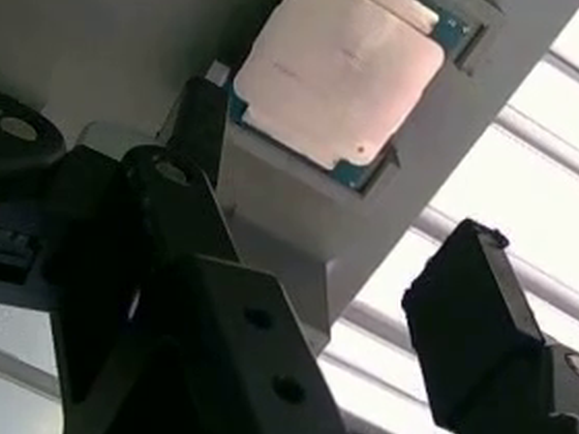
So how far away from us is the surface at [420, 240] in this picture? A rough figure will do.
25 cm.
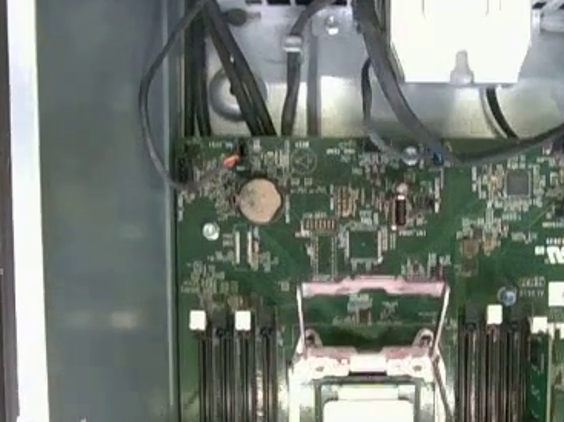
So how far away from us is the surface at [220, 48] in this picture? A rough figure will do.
30 cm.
